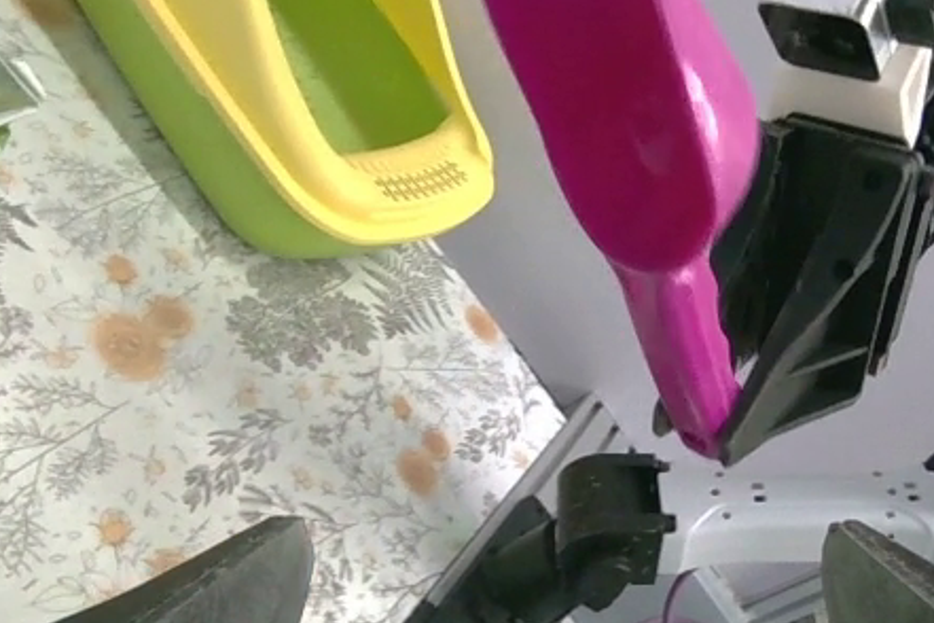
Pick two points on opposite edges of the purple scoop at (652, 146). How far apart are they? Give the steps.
Actual size ≈ 5.4 cm
Opposite edges: (561, 185), (752, 105)
Size in the image = √((752 − 561)² + (185 − 105)²) = 207 px
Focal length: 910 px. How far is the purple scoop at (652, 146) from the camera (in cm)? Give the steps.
Depth = focal length × actual size ÷ size in the image = 910 × 5.4 ÷ 207 = 23.7 cm
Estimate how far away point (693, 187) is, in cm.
23.0
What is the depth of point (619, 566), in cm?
58.0
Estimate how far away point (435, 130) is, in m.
0.80
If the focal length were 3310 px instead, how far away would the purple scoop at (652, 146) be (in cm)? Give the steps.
Depth = focal length × actual size ÷ size in the image = 3310 × 5.4 ÷ 207 = 86.3 cm
